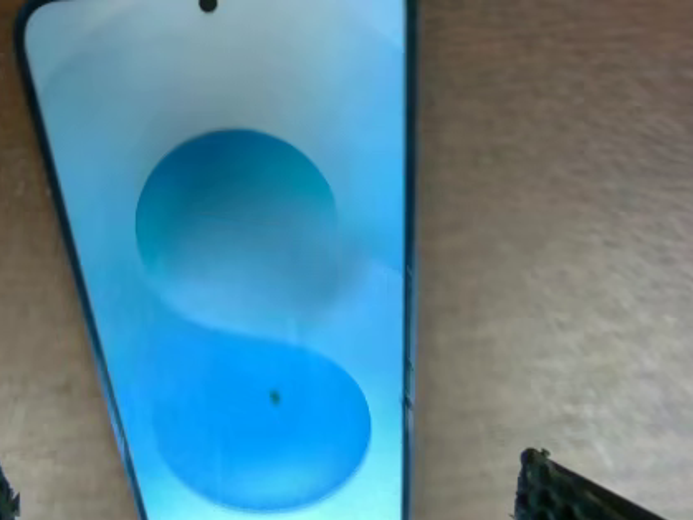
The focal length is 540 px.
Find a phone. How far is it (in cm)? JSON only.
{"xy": [224, 108], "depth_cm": 10.5}
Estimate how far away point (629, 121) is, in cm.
11.6
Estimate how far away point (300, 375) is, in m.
0.13
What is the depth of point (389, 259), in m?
0.12
